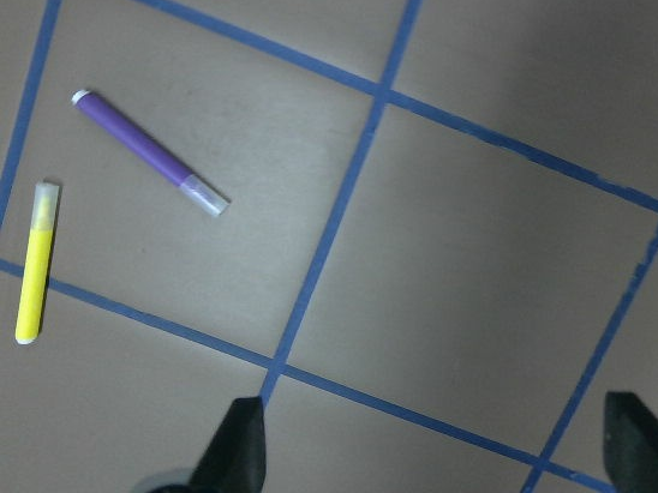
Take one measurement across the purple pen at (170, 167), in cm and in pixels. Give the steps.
Actual span ≈ 13.4 cm
Endpoints: (77, 92), (223, 210)
Span in the image = √((223 - 77)² + (210 - 92)²) = 188 px
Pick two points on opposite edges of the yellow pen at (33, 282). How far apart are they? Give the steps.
Actual span ≈ 13.2 cm
Endpoints: (25, 343), (48, 184)
Span in the image = √((48 - 25)² + (343 - 184)²) = 161 px
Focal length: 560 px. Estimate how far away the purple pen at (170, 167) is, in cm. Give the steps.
Depth = focal length · actual span / span in the image = 560 · 13.4 / 188 = 39.9 cm
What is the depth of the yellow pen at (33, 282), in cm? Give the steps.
Depth = focal length · actual span / span in the image = 560 · 13.2 / 161 = 45.9 cm
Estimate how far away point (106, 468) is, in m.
0.477
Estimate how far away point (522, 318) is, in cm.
45.4
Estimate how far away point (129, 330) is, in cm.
45.2
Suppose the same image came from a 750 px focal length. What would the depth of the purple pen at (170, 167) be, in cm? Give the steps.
Depth = focal length · actual span / span in the image = 750 · 13.4 / 188 = 53.5 cm
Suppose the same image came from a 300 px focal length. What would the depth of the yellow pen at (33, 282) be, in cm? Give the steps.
Depth = focal length · actual span / span in the image = 300 · 13.2 / 161 = 24.6 cm
